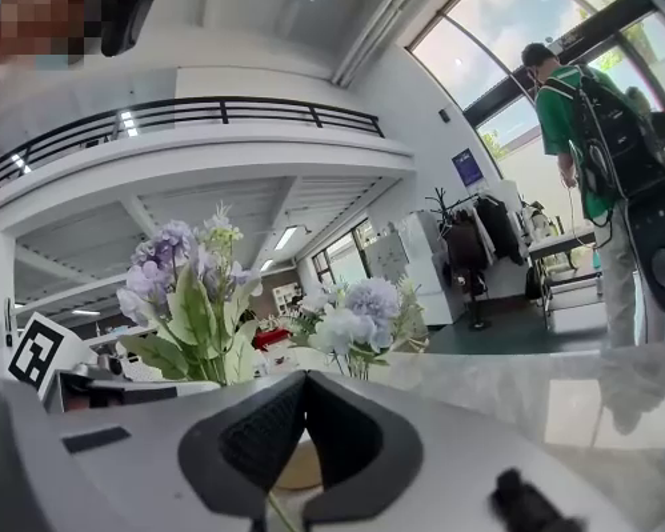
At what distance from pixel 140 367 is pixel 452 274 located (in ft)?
10.468

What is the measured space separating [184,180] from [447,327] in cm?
356.5

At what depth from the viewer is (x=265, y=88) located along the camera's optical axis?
245.0cm

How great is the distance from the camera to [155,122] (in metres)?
1.505

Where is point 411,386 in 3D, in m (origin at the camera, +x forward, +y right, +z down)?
(0.454, 0.205, 0.299)

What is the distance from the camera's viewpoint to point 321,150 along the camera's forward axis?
2.218 meters

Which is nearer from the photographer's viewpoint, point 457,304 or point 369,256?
point 457,304

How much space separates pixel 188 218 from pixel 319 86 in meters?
3.373

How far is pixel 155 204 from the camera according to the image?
6.270 ft

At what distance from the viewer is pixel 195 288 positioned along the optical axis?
0.145 meters

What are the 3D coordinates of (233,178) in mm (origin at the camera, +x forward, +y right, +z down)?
(1830, -990, -917)

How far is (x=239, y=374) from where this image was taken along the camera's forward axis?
156mm

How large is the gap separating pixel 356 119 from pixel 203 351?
4.040m

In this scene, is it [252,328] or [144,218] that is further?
[144,218]

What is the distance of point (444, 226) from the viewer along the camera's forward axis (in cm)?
229.4

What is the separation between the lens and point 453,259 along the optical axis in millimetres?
2249

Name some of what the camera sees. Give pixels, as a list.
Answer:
- backpack (583, 107)

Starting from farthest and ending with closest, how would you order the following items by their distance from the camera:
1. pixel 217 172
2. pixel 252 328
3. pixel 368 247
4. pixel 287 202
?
pixel 368 247 > pixel 287 202 > pixel 217 172 > pixel 252 328
